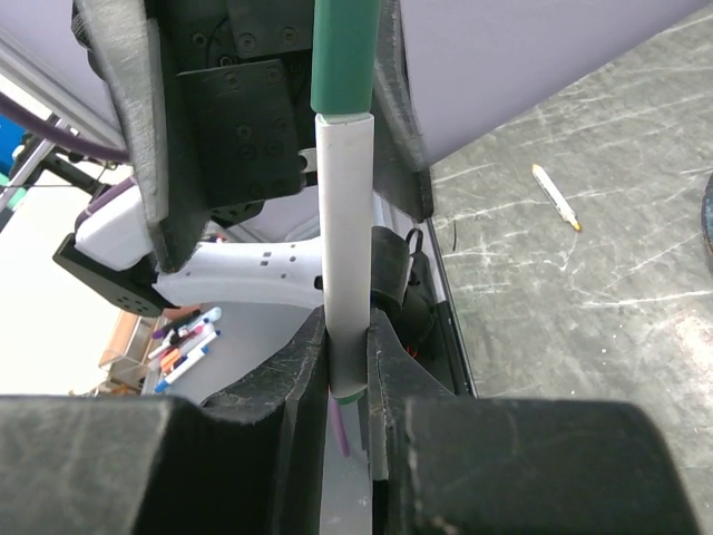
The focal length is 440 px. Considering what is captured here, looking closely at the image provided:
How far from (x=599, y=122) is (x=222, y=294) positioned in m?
0.468

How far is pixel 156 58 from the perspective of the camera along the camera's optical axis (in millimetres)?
122

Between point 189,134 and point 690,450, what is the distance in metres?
0.368

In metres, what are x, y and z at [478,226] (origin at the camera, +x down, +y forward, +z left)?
(-0.046, 0.527, -0.137)

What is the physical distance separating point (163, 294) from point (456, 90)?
45.4 cm

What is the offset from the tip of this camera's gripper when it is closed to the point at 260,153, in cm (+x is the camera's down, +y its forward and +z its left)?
(-6.1, 1.6, 3.4)

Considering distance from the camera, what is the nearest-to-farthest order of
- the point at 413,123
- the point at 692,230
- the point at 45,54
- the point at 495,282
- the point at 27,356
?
1. the point at 413,123
2. the point at 692,230
3. the point at 495,282
4. the point at 45,54
5. the point at 27,356

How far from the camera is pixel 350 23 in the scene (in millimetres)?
82

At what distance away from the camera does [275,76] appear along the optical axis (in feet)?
0.514

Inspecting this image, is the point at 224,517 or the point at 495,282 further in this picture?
the point at 495,282

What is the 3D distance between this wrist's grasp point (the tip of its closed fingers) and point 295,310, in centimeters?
50.5

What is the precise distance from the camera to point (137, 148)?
0.342 ft

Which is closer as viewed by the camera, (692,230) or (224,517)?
(224,517)

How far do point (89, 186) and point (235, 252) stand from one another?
0.981 m

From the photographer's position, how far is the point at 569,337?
0.391 m

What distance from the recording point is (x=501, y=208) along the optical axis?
52.0 centimetres

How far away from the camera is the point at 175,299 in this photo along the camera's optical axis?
463 mm

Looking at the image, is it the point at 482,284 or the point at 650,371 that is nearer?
the point at 650,371

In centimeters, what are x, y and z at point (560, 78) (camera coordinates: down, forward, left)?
(-25.0, 58.3, -26.3)

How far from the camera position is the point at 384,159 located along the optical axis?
0.129 m

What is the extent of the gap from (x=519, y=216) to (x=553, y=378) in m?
0.194

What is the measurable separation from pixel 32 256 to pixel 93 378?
2.054ft

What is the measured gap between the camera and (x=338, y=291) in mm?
113

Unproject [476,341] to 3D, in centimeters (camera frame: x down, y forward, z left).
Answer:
(7.8, 44.4, -11.3)

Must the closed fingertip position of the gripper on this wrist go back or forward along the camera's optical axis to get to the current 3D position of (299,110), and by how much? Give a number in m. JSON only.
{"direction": "forward", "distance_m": 0.020}

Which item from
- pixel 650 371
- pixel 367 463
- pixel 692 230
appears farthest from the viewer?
pixel 367 463

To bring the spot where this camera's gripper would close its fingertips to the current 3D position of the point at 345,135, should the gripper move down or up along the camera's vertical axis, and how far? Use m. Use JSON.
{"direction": "up", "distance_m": 0.045}
